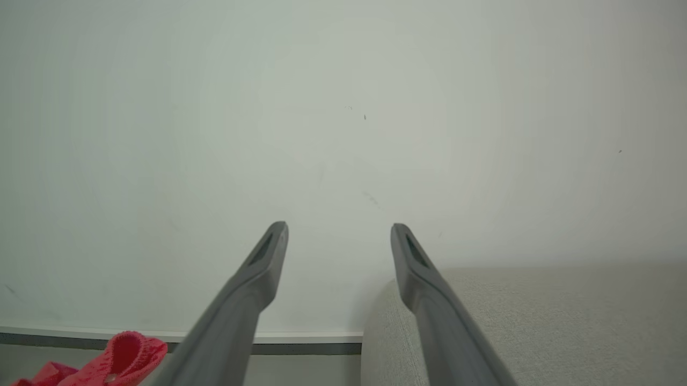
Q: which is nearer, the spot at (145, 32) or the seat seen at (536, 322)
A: I'd say the seat seen at (536, 322).
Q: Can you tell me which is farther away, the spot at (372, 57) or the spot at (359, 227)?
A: The spot at (359, 227), I'd say.
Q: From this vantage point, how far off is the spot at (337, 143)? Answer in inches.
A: Looks like 20.4in.
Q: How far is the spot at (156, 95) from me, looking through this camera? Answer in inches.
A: Looks like 18.8in.
